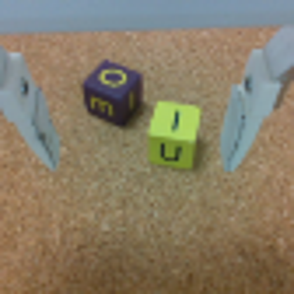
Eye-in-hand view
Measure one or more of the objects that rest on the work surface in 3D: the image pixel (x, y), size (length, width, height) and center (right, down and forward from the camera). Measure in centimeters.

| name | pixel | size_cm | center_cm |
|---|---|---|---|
| yellow-green letter cube | [173, 124] | [7.0, 3.5, 3.5] | [2.4, -2.1, 28.8] |
| purple letter cube | [113, 92] | [3.6, 3.6, 3.6] | [-2.6, -4.2, 30.3] |

